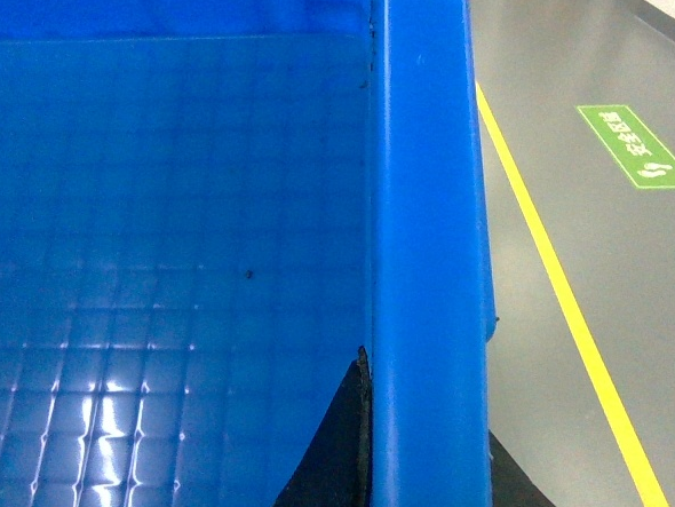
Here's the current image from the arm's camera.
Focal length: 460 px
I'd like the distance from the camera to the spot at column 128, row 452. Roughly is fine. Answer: 212 mm
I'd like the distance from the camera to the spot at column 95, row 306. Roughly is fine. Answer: 237 mm
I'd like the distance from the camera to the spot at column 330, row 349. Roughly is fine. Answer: 221 mm
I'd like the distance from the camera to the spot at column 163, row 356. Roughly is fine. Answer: 226 mm
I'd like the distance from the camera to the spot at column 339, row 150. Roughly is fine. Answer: 252 mm
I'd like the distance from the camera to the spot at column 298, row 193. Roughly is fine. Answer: 248 mm
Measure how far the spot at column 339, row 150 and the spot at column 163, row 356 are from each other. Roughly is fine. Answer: 141 mm
